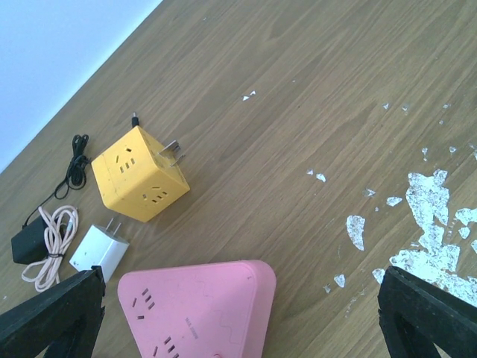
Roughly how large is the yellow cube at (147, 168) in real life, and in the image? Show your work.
Physical size ≈ 9.3 cm
Edges: (103, 202), (178, 146)
Apparent size = √((178 − 103)² + (202 − 146)²) = 94 px
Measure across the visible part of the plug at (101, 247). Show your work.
Physical size ≈ 4.2 cm
Edges: (84, 237), (120, 259)
Apparent size = √((120 − 84)² + (259 − 237)²) = 42 px
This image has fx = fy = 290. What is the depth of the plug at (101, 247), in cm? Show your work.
Depth = focal length × physical size / apparent size = 290 × 4.2 / 42 = 29.0 cm
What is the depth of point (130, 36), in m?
0.445
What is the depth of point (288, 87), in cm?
29.8
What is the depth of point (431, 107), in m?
0.237
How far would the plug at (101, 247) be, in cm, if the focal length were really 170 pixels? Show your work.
Depth = focal length × physical size / apparent size = 170 × 4.2 / 42 = 17.0 cm
